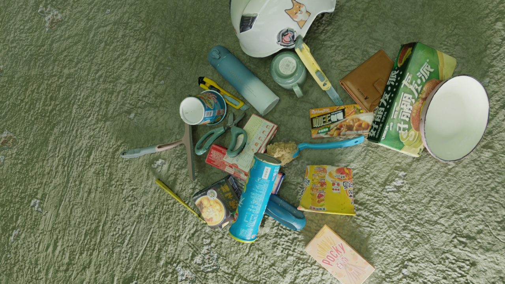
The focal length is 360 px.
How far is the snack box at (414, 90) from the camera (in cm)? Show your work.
Endpoints: (432, 47), (391, 149)
Actual span ≈ 25.0 cm
Apparent span = √((432 - 391)² + (149 - 47)²) = 110 px
Distance from the camera = focal length × actual span / apparent span = 360 × 25.0 / 110 = 81.8 cm
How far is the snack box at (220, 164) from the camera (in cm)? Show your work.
Endpoints: (208, 153), (281, 184)
Actual span ≈ 21.0 cm
Apparent span = √((281 - 208)² + (184 - 153)²) = 79 px
Distance from the camera = focal length × actual span / apparent span = 360 × 21.0 / 79 = 95.7 cm
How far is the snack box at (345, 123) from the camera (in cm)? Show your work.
Endpoints: (310, 122), (373, 119)
Actual span ≈ 15.7 cm
Apparent span = √((373 - 310)² + (122 - 119)²) = 63 px
Distance from the camera = focal length × actual span / apparent span = 360 × 15.7 / 63 = 89.7 cm
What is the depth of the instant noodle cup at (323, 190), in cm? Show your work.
Endpoints: (297, 207), (354, 207)
Actual span ≈ 13.6 cm
Apparent span = 354 - 297 = 57 px
Distance from the camera = focal length × actual span / apparent span = 360 × 13.6 / 57 = 85.9 cm
